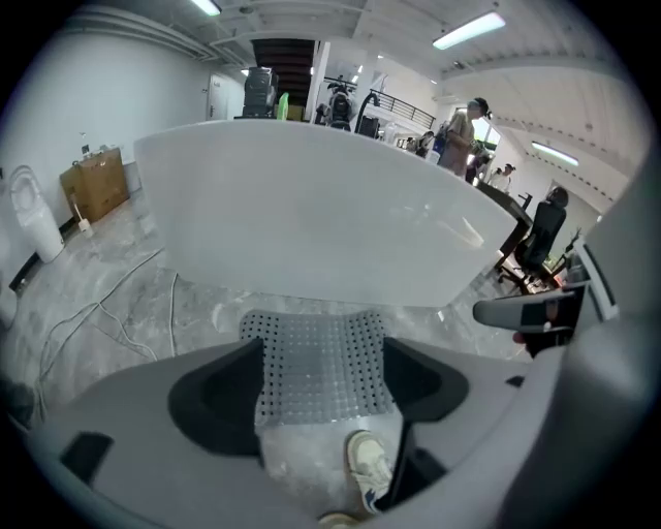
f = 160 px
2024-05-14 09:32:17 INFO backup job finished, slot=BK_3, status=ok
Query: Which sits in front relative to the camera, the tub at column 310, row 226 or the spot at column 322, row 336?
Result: The tub at column 310, row 226
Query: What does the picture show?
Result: A fisheye view of a workshop-like indoor space with a big white tub, a perforated mat on the grey floor, a cardboard box, an office chair and people in the background.
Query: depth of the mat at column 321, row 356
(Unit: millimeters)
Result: 467 mm
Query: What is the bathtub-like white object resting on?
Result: The grey floor
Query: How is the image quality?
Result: The room is brightly lit, but the view is a bit soft and strongly distorted by a fisheye lens with dark corners.
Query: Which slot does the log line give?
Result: BK_3
